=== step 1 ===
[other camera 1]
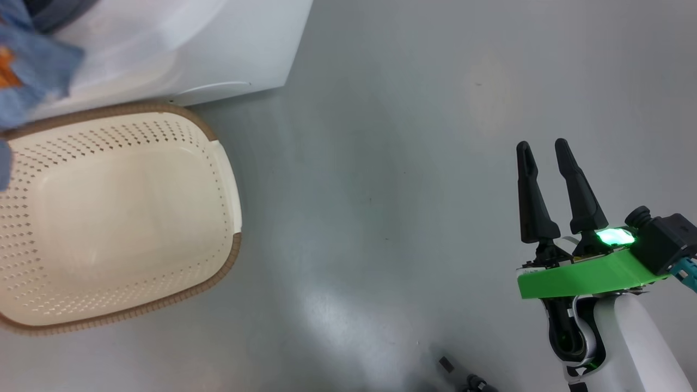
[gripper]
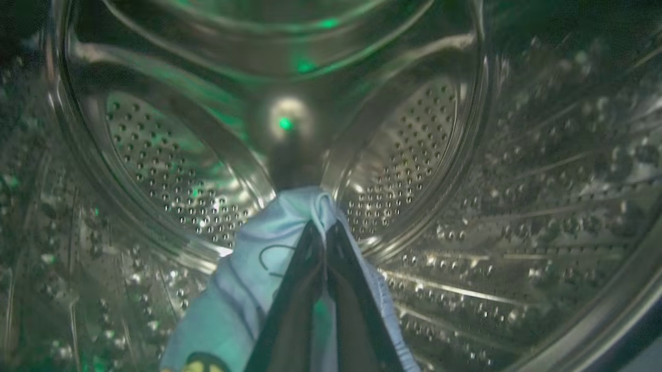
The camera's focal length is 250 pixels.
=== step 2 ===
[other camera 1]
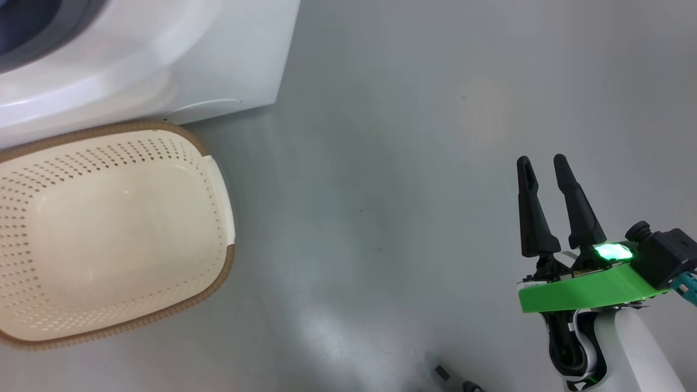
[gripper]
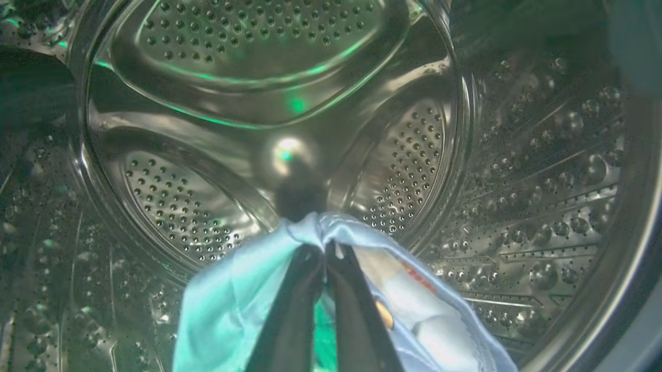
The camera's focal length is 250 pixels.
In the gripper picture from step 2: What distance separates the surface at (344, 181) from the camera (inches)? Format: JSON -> {"answer_in": 13.8}
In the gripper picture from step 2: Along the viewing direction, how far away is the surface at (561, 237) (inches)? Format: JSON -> {"answer_in": 9.1}
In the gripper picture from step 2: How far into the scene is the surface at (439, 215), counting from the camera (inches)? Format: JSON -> {"answer_in": 15.6}
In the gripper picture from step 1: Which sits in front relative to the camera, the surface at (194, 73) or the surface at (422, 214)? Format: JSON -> {"answer": "surface at (194, 73)"}
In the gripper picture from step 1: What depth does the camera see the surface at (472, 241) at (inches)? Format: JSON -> {"answer_in": 12.3}
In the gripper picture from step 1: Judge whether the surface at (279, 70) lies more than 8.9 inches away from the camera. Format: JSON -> {"answer": true}
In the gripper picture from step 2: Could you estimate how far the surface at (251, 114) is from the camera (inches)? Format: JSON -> {"answer_in": 12.1}
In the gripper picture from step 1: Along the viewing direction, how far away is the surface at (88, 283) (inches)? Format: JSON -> {"answer_in": 10.1}
